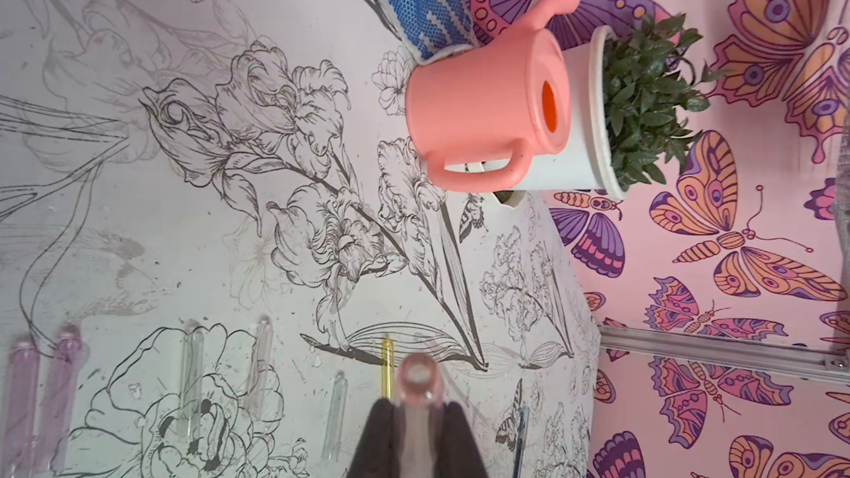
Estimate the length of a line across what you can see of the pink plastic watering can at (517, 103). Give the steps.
Actual span ≈ 10.4 cm
Opposite edges: (477, 48), (554, 153)
Span in the image = √((554 − 477)² + (153 − 48)²) = 130 px
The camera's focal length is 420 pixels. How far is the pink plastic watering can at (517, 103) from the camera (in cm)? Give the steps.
Depth = focal length × actual span ÷ span in the image = 420 × 10.4 ÷ 130 = 33.6 cm
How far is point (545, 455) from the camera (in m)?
0.594
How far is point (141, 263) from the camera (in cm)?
19.9
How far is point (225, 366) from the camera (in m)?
0.229
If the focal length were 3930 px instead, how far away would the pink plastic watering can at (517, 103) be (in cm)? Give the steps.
Depth = focal length × actual span ÷ span in the image = 3930 × 10.4 ÷ 130 = 314.4 cm
